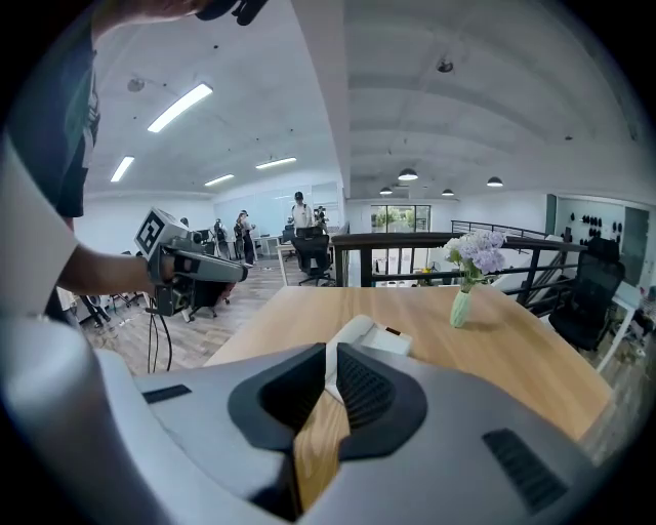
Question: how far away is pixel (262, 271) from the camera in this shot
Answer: 3.76 meters

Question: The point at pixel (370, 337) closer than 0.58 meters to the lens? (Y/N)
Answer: Y

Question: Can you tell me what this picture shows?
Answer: A wide, bright indoor workspace is seen from behind a gripper's dark jaws, with a wooden table holding a vase of flowers, a person's arm holding another device at the left, and people and office chairs in the background.

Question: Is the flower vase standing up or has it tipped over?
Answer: The vase is standing upright.

